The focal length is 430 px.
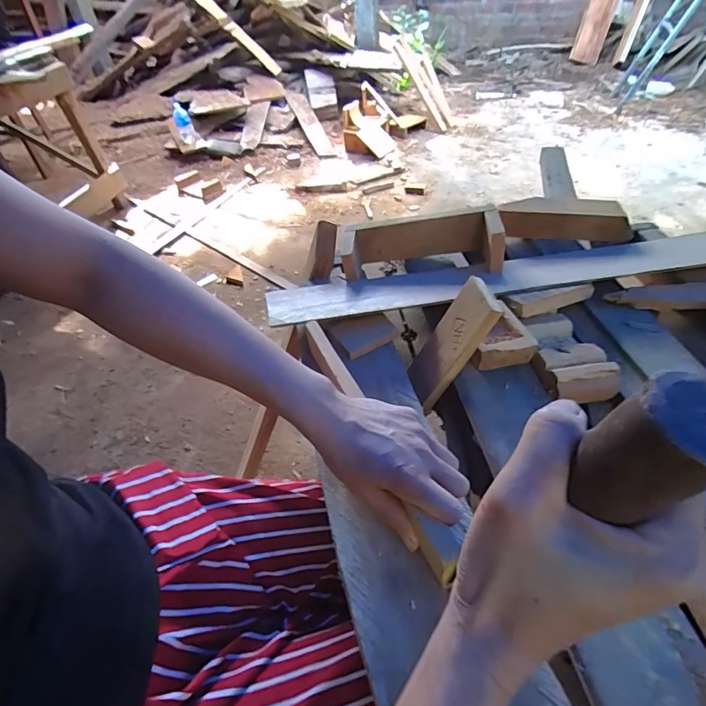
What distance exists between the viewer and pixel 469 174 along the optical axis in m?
2.569

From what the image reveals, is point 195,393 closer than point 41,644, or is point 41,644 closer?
point 41,644

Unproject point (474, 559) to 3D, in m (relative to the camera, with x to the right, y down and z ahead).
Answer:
(0.048, 0.083, 0.171)

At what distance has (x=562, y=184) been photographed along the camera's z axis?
2.811 ft

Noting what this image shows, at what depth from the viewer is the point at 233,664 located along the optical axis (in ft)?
1.185

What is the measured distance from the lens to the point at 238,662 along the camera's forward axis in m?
0.363

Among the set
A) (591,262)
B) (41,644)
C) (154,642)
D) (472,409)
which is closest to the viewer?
(41,644)

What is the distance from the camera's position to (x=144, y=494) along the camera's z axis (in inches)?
15.93

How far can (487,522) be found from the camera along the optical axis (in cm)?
16.5

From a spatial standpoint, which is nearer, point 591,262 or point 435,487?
point 435,487

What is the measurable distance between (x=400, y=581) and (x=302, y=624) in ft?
0.523

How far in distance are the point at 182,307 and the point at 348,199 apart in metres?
2.182

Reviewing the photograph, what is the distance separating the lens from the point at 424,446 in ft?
1.130

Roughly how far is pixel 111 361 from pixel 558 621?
163.8 cm

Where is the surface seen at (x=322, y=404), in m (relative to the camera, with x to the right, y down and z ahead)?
(-0.025, 0.041, 0.346)

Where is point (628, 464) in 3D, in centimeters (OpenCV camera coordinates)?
(8.4, 3.4, 13.1)

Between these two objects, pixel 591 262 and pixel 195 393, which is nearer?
pixel 591 262

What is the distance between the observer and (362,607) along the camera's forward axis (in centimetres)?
32.7

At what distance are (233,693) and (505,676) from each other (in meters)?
0.273

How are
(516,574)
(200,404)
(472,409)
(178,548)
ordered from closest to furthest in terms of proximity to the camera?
(516,574), (178,548), (472,409), (200,404)

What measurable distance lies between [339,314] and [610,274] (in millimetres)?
343

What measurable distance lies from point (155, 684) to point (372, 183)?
2441 mm

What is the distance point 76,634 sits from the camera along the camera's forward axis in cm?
27.3
